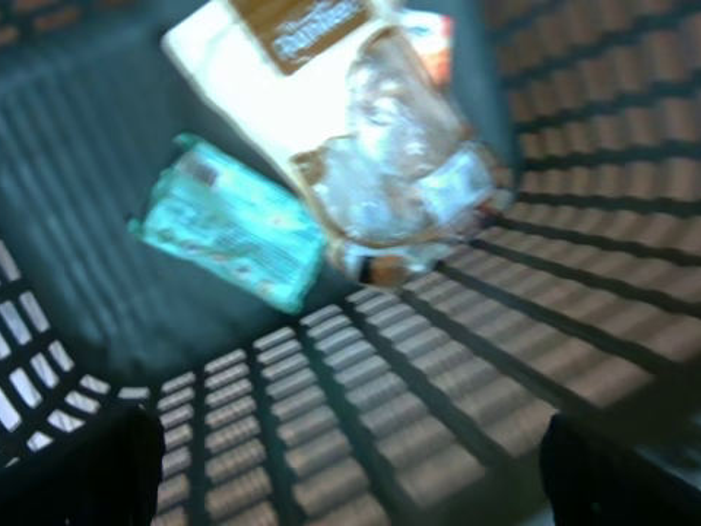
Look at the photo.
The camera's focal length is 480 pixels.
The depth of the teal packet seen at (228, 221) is 0.31 meters.
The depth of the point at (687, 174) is 0.25 meters.
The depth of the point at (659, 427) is 0.15 meters.
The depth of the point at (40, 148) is 0.29 meters.
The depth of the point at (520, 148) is 0.36 meters.
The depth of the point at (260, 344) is 0.33 meters.
